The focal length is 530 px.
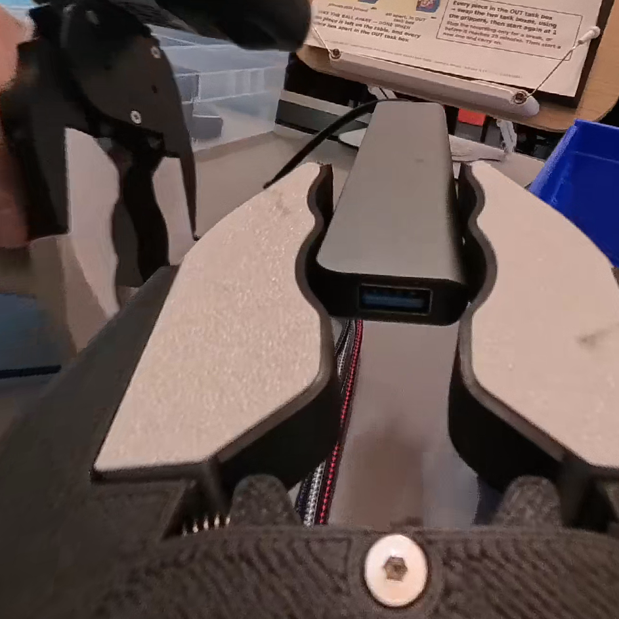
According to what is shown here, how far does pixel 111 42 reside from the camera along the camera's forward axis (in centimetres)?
22.2

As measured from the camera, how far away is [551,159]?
24.9 cm

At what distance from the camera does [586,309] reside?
3.15 inches

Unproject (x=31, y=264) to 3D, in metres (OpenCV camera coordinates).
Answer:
(-0.102, -0.021, 0.222)

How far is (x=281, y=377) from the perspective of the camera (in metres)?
0.078

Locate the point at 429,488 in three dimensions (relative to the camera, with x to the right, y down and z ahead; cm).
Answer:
(4.8, 6.5, 21.3)

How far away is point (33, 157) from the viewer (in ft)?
0.641

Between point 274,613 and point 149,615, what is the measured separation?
0.011 m

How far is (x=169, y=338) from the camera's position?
86 mm

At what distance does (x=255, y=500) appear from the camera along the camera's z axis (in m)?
0.066

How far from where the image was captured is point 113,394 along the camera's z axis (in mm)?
80

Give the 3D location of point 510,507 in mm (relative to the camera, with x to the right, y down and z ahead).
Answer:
(23, 21, 61)

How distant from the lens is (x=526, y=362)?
0.074 meters
